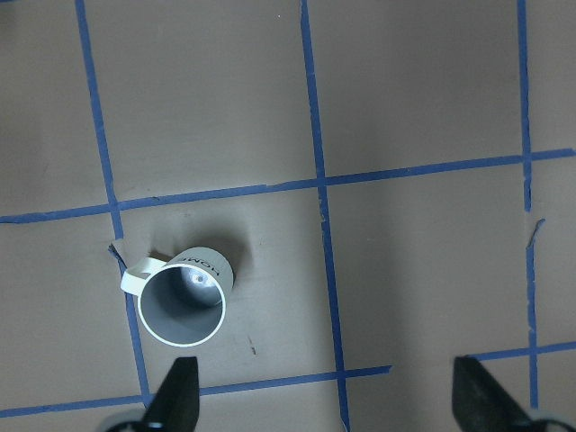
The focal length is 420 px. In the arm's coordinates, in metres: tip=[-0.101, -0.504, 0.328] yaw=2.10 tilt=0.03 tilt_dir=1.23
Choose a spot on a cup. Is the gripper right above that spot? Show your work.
Cup: pixel (181, 292)
Going straight down, the gripper lands at: (296, 230)
Error right in the picture ≈ -0.137 m
Error up in the picture ≈ -0.073 m
Picture right, in the arm's axes = (cos(yaw), sin(yaw)) = (cos(2.10), sin(2.10)) = (-0.505, 0.863)
Picture up, in the arm's axes = (-sin(yaw), cos(yaw)) = (-0.863, -0.505)
Move = error right × picture right + error up × picture up = -0.137 × (-0.505, 0.863) + (-0.073) × (-0.863, -0.505) = (0.132, -0.081) m
Goal = tip + move = (-0.101, -0.504) + (0.132, -0.081) = (0.031, -0.585) m
Length of the move = √(0.132² + (-0.081)²) = 0.155 m
Lined up (within 0.02 m)? 0.155 ≥ 0.02, so no
